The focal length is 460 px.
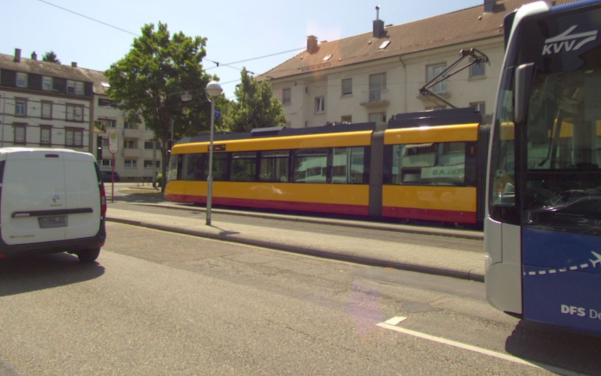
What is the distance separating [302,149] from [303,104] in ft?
75.2

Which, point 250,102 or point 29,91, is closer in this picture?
point 250,102

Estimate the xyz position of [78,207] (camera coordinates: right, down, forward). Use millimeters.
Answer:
(-3041, 252, 6207)

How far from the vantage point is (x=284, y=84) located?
40.1 meters

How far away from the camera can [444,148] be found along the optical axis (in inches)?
612

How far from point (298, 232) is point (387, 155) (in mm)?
5018

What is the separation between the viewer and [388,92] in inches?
1314

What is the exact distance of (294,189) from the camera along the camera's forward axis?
55.1ft

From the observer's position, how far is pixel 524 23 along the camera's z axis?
400 centimetres

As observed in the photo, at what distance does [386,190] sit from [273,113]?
14557mm

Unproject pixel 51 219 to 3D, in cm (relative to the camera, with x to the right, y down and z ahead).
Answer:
(-322, 40, 586)

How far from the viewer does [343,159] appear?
1830cm

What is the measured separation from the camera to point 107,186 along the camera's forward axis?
6.62m

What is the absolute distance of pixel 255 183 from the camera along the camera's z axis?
18.1 metres

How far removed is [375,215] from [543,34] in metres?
11.3

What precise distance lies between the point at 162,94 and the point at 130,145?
37.9 meters

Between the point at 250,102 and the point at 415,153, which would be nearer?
the point at 415,153

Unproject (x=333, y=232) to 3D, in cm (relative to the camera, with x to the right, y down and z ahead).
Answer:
(87, 114, 1216)

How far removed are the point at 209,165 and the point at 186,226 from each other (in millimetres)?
1650

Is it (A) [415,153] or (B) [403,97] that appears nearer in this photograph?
(A) [415,153]

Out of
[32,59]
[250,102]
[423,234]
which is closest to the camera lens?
[423,234]

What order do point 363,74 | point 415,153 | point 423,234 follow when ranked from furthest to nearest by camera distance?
point 363,74 → point 415,153 → point 423,234

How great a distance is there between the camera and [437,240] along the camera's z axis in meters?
11.0
